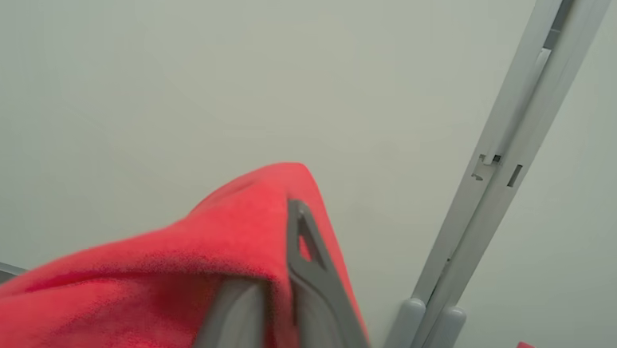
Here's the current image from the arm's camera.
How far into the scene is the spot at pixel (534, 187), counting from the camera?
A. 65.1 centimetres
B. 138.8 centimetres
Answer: A.
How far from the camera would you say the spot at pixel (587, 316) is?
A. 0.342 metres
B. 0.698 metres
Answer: B.
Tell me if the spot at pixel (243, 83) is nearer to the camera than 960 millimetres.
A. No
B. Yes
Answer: B.
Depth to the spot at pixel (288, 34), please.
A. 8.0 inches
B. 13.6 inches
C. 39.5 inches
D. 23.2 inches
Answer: D.
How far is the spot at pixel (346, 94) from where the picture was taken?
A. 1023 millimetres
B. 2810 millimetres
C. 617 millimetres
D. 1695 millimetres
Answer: C.
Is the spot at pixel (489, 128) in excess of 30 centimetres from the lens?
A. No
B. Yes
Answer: B.
